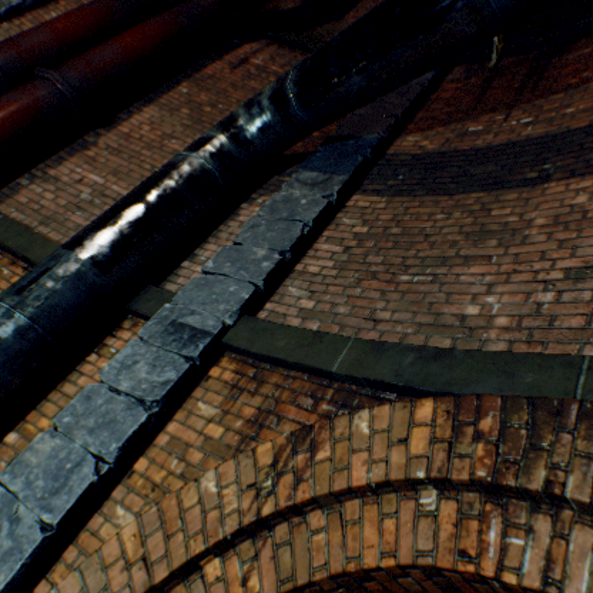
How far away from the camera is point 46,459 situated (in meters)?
3.15

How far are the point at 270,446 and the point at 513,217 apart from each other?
2251 millimetres

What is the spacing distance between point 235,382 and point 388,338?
1119 mm

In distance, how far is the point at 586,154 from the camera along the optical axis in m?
3.10

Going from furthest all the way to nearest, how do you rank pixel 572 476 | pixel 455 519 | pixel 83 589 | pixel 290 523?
pixel 83 589 → pixel 290 523 → pixel 455 519 → pixel 572 476

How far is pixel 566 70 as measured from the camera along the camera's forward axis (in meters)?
4.34

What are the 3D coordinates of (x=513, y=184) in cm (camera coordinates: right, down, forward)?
(173, -89, 337)

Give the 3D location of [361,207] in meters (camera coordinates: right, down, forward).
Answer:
(0.63, -0.85, 4.24)

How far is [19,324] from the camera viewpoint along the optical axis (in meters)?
3.55

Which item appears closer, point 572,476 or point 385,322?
point 572,476

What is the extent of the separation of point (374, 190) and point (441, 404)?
2.73 meters

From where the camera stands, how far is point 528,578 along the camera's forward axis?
1.56 metres

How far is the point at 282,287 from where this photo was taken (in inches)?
151

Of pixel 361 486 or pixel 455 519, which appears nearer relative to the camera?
pixel 455 519

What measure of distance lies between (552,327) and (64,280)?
3.43 meters

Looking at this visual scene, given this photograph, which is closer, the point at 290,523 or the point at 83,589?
the point at 290,523

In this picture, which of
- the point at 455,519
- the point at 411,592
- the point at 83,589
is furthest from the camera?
the point at 83,589

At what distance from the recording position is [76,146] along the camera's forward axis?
5.79 metres

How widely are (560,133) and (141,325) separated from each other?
3903 millimetres

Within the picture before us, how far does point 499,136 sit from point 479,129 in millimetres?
354

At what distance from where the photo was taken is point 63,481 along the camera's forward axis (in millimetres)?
2984

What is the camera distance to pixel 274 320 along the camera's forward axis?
3.58m

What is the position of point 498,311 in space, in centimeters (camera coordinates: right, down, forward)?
(118, 9, 253)
